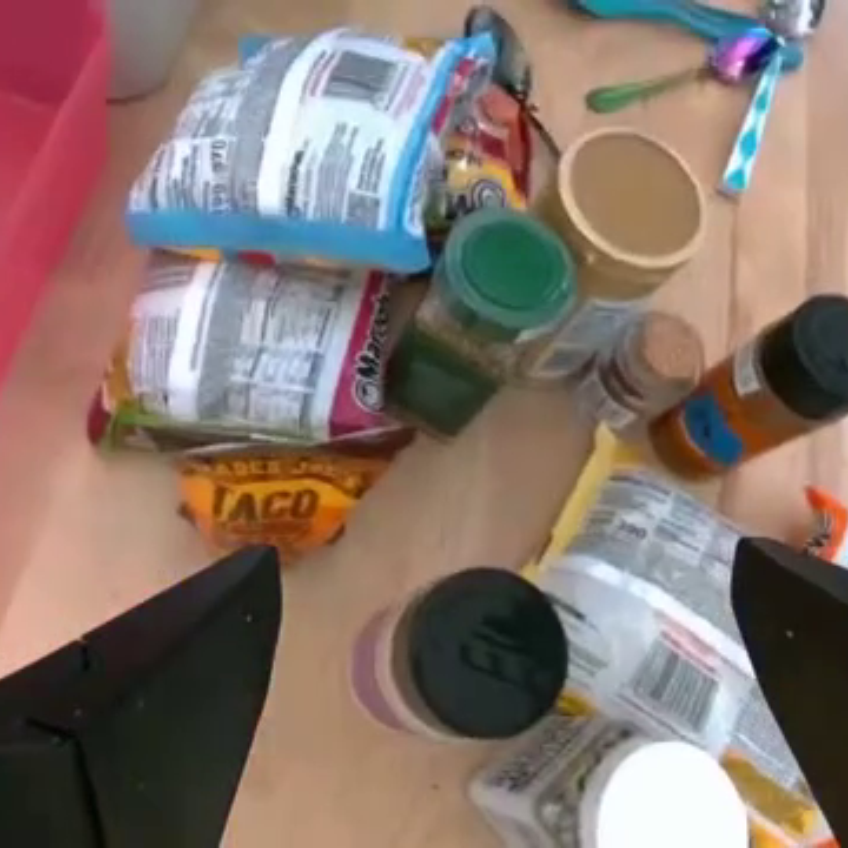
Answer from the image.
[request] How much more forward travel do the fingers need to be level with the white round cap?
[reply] 5.9 centimetres
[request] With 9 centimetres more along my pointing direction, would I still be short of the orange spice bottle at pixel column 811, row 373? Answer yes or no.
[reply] yes
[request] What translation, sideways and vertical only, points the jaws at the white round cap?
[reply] right 5.1 centimetres / down 10.6 centimetres
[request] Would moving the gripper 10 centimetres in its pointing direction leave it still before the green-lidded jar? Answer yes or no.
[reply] yes
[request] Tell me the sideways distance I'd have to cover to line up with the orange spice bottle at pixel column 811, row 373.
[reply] right 12.2 centimetres
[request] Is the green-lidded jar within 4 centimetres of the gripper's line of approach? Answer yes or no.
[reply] yes
